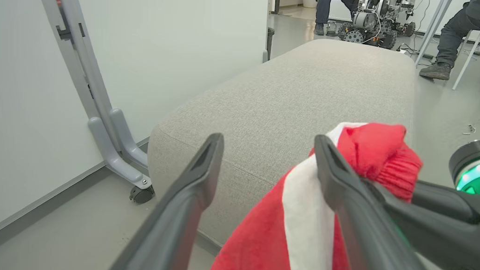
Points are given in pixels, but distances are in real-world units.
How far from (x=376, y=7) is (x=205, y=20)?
237.0 cm

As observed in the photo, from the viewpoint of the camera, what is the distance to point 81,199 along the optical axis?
2.500ft

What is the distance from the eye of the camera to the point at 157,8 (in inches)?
30.12

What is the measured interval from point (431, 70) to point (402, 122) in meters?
1.61

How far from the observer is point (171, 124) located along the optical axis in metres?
0.52

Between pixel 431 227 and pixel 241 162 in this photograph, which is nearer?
pixel 431 227

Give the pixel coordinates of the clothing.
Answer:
(262, 258)

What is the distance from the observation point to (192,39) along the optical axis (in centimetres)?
92.5

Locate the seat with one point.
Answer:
[290, 90]

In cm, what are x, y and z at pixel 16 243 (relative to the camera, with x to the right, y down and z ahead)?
(-60.9, 29.4, 64.3)

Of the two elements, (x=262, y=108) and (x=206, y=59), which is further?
(x=206, y=59)

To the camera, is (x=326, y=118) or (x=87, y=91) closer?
(x=326, y=118)

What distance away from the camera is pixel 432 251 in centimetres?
8.5

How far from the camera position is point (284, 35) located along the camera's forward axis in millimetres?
2849

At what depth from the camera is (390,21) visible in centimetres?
244.4

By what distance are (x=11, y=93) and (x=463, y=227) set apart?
79.0 centimetres

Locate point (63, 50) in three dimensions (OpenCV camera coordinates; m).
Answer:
(-0.454, -0.216, 0.606)

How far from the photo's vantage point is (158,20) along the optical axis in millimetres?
783

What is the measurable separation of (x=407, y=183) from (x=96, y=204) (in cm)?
85.6
